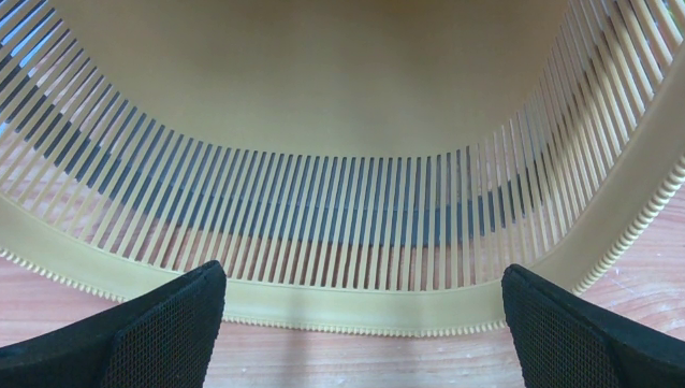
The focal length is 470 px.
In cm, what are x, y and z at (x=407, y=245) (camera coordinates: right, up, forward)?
(3.4, -2.7, 23.8)

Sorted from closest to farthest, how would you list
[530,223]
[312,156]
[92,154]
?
[530,223] < [92,154] < [312,156]

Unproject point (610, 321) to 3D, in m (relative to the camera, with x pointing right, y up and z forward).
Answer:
(0.057, -0.027, 0.093)

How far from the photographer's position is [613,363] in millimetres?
81

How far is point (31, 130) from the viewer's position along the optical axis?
0.713 feet

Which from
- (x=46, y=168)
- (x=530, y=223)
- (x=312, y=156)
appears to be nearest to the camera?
(x=530, y=223)

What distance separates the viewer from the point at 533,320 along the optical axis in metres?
0.12

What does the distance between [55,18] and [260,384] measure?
0.20 meters

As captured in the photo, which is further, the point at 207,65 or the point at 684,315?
the point at 207,65

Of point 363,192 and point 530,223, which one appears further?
point 363,192

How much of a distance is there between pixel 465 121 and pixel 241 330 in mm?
167

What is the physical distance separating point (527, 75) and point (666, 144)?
124 mm

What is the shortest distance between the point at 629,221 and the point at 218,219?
0.647 ft

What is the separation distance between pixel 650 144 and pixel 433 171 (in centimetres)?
14.7

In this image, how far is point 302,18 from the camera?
0.33m

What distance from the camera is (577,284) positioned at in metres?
0.16

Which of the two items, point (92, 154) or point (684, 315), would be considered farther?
point (92, 154)

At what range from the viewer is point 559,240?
169mm

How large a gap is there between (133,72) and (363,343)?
0.19 metres

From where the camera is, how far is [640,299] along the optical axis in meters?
0.22

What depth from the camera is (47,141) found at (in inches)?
8.84

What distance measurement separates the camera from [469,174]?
0.806 ft

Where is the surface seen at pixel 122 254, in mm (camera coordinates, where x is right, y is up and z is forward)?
(-111, -31, 238)
